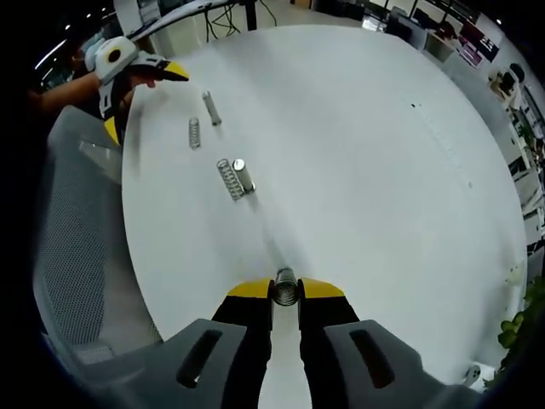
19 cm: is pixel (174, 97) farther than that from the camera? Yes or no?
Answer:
Yes
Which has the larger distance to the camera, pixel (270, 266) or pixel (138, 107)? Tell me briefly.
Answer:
Pixel (138, 107).
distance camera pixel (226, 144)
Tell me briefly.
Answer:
Maybe 22.8 cm.
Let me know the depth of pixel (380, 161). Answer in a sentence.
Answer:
It's about 22.3 cm away.
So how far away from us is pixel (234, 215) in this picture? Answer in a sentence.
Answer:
The depth is 19.8 cm.
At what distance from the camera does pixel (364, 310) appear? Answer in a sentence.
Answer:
The camera is 16.3 cm from pixel (364, 310).
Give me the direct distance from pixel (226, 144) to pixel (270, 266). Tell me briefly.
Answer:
16.5 cm
